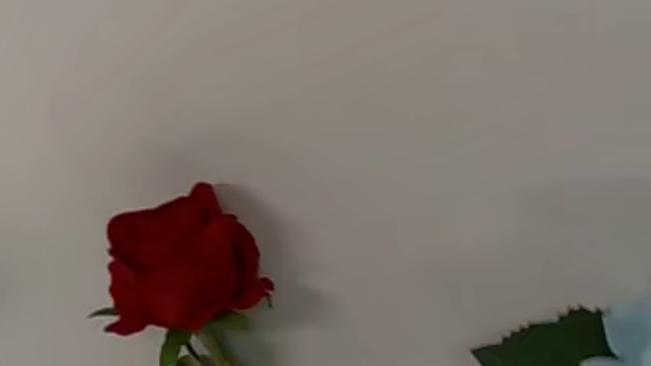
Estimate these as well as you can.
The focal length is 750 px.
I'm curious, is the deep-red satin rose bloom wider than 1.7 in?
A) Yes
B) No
A)
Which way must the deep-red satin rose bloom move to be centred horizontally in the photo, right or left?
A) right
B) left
A)
